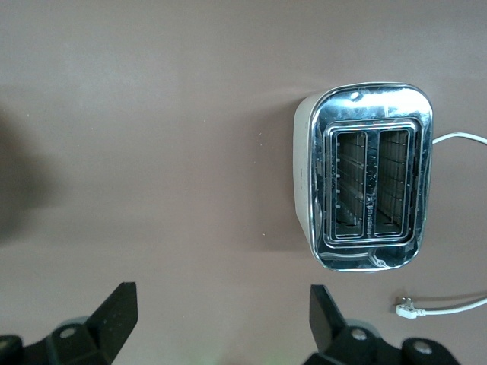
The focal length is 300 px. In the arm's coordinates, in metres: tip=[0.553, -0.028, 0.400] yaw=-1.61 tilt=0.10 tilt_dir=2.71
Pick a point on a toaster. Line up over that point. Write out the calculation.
Toaster: at (365, 175)
Going straight down, the gripper lands at: (245, 171)
Offset right in the image ≈ 0.158 m
Offset up in the image ≈ 0.023 m
Image right, in the arm's axes = (cos(yaw), sin(yaw)) = (cos(-1.61), sin(-1.61)) = (-0.039, -0.999)
Image up, in the arm's axes = (-sin(yaw), cos(yaw)) = (0.999, -0.039)
Move = offset right × image right + offset up × image up = 0.158 × (-0.039, -0.999) + 0.023 × (0.999, -0.039) = (0.017, -0.159) m
Goal = tip + move = (0.553, -0.028) + (0.017, -0.159) = (0.570, -0.187) m
Distance to move = √(0.017² + (-0.159)²) = 0.160 m
Already lined up (within 0.02 m)? 0.160 ≥ 0.02, so no
